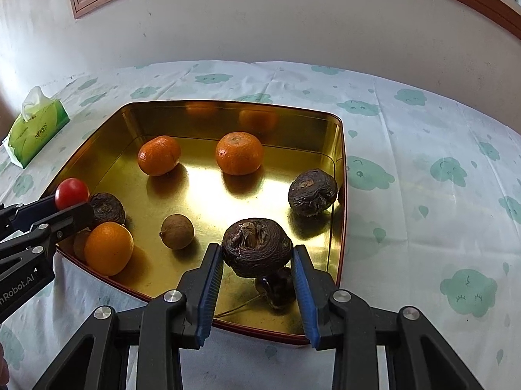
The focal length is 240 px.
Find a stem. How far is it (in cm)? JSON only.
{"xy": [240, 306], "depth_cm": 14.1}
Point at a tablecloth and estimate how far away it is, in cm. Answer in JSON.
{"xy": [451, 167], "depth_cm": 21.4}
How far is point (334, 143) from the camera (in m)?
0.208
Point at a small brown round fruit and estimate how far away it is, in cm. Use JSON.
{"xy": [177, 232], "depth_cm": 15.8}
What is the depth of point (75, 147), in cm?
27.6
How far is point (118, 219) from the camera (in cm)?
17.3
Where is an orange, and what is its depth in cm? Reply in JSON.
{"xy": [109, 247], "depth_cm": 14.1}
